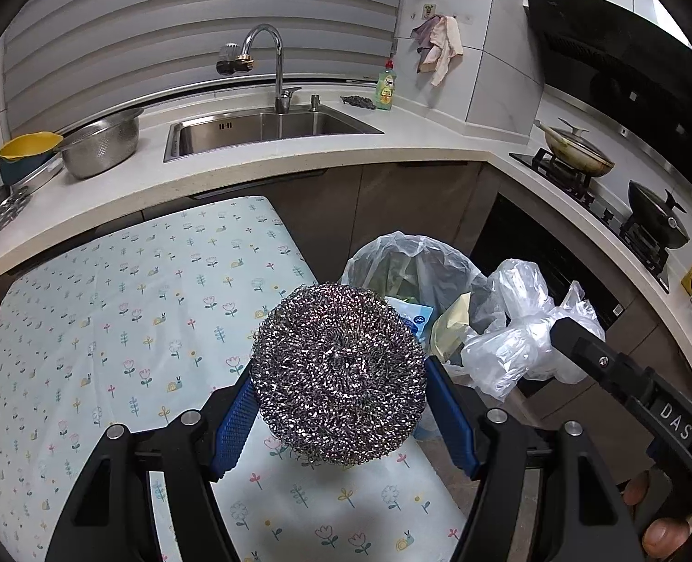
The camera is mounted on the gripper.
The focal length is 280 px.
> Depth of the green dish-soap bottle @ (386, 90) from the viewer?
93.5 cm
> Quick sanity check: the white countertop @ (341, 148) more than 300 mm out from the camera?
Yes
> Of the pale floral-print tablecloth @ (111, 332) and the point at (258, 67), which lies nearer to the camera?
The pale floral-print tablecloth @ (111, 332)
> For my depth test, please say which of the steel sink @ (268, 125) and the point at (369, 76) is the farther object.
The point at (369, 76)
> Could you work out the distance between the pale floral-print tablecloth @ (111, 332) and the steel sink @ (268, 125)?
86.5 cm
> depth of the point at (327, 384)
9.2 cm
